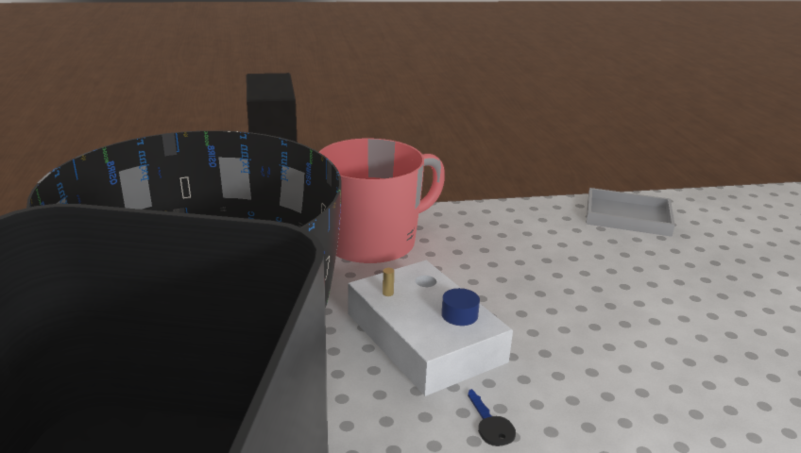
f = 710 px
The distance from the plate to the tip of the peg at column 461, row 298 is 1.3 centimetres.
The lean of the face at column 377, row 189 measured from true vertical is 1°.
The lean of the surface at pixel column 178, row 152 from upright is 3°.
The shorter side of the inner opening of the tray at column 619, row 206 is 5.0 centimetres.
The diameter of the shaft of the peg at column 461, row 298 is 2.4 centimetres.
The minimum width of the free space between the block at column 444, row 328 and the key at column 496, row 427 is 1.1 centimetres.
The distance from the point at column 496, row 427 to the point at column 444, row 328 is 7.1 centimetres.
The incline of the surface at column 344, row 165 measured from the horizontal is 87°.
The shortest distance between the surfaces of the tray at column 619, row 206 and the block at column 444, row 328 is 18.7 centimetres.
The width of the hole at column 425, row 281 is 1.5 centimetres.
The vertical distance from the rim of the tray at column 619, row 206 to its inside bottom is 0.9 centimetres.
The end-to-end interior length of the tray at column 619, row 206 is 6.9 centimetres.
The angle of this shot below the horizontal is 28°.
